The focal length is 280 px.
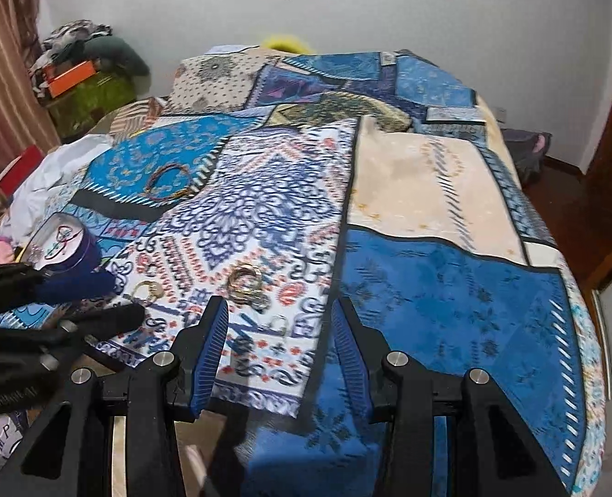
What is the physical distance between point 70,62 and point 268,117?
150.8 cm

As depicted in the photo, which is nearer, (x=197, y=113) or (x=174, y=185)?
(x=174, y=185)

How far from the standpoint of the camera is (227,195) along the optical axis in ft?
0.70

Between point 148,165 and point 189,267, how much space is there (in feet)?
0.78

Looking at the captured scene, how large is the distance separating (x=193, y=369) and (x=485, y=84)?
1732 mm

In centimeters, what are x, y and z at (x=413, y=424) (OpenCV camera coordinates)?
(2.6, 4.1, 5.4)

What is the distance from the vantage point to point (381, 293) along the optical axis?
156 millimetres

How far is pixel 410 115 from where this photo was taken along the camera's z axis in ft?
1.61

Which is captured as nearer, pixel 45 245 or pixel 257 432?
pixel 257 432

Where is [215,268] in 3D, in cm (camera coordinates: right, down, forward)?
(-5.8, 1.4, 17.7)

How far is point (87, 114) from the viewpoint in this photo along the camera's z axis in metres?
1.10

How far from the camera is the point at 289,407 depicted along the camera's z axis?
10.9 centimetres

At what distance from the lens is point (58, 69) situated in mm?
865

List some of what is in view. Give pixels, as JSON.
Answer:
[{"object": "small ring", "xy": [279, 325]}, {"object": "red box", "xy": [21, 170]}]

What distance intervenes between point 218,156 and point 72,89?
1.51 metres

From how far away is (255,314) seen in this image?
157 mm

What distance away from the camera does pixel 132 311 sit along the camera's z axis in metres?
0.13

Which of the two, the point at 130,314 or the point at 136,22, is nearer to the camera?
the point at 130,314
